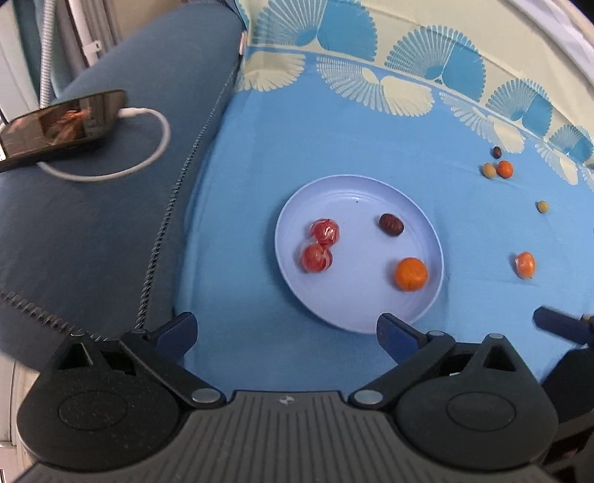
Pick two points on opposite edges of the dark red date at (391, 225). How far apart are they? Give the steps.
Actual size ≈ 3.3 cm
Endpoints: (381, 215), (400, 234)
Apparent size = √((400 - 381)² + (234 - 215)²) = 27 px
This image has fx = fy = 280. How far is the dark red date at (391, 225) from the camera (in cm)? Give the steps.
Depth = focal length × actual size / apparent size = 280 × 3.3 / 27 = 34.2 cm
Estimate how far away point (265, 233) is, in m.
0.310
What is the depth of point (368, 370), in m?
0.248
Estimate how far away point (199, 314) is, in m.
0.257
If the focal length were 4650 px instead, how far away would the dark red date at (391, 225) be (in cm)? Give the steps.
Depth = focal length × actual size / apparent size = 4650 × 3.3 / 27 = 568.3 cm
